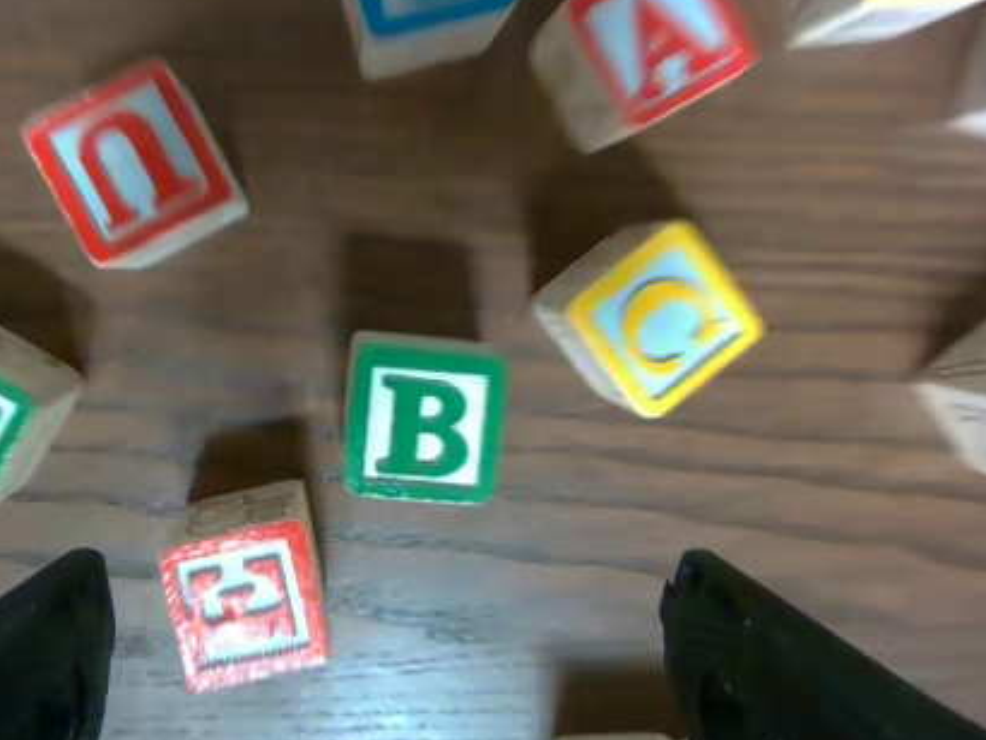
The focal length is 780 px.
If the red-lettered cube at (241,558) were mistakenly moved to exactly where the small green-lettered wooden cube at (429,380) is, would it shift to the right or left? Right
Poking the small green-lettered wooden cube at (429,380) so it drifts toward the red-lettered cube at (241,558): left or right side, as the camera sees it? Right
